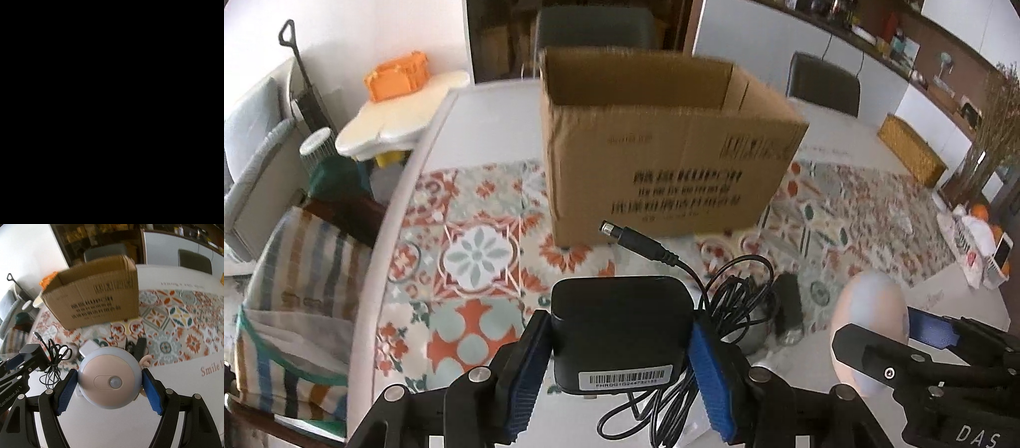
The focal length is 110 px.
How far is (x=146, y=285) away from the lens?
1.306 ft

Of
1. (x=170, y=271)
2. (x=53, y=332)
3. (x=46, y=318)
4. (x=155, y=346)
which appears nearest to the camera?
(x=155, y=346)

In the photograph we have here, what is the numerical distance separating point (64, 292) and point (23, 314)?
1.296 ft

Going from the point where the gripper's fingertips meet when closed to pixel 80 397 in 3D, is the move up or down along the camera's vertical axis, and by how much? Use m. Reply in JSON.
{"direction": "down", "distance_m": 0.099}

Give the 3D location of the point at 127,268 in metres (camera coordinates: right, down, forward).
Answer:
(0.050, -0.215, 0.287)

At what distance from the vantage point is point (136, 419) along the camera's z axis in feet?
0.55

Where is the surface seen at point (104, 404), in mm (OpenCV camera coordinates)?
(-7, 66, 88)

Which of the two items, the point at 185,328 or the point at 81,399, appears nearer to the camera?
the point at 81,399

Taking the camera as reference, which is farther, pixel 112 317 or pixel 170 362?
pixel 112 317

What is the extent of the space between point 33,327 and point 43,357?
1.210 feet

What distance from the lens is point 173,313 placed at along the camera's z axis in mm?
295

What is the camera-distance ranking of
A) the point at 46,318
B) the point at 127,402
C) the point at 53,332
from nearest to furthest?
the point at 127,402 < the point at 53,332 < the point at 46,318

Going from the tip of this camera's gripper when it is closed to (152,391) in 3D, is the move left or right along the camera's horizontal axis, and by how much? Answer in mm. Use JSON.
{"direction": "right", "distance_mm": 35}

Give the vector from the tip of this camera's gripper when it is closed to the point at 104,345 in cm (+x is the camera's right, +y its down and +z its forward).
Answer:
(-1.7, -2.1, 15.1)

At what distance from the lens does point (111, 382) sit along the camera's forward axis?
0.291 ft

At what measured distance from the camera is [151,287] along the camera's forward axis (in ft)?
1.26

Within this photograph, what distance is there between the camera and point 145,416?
6.54 inches

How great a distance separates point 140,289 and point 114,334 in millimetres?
234

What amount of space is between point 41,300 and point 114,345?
4.259ft

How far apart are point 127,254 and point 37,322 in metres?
0.85

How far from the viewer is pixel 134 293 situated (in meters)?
0.23

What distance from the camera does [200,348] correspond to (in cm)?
21.8

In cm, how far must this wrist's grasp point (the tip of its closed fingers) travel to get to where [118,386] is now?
4.0

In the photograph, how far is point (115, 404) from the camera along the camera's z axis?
0.286 feet

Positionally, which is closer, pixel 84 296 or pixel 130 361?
pixel 130 361

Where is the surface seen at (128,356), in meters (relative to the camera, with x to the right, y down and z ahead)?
(0.016, 0.020, 0.100)

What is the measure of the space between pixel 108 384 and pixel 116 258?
337 millimetres
